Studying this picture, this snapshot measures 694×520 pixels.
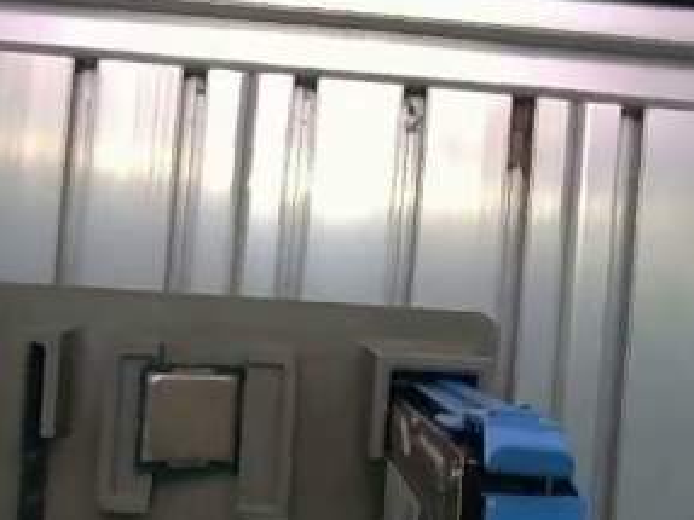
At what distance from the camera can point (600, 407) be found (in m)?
0.355

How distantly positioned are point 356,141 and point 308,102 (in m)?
0.024

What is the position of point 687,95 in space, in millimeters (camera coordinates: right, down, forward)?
(125, -60, 358)

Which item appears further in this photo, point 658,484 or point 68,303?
point 658,484

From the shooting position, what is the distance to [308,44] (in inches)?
13.81

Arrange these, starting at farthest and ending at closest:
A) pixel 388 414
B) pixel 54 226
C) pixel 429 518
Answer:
pixel 54 226 → pixel 388 414 → pixel 429 518

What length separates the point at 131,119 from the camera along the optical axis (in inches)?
13.60

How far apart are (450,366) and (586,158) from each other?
96 millimetres

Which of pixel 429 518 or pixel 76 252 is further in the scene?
pixel 76 252

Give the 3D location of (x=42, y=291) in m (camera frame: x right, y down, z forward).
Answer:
(-0.107, 0.011, 0.332)

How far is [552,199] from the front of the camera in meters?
0.355

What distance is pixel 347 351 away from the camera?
1.107ft

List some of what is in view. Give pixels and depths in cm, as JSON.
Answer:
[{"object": "small square processor chip", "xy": [187, 417], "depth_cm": 32.4}]

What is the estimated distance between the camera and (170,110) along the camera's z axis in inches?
13.62

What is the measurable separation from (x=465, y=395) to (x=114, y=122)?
166mm

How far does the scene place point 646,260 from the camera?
357 millimetres

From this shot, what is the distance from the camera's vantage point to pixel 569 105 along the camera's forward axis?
0.359 meters

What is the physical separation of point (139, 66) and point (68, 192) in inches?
2.06
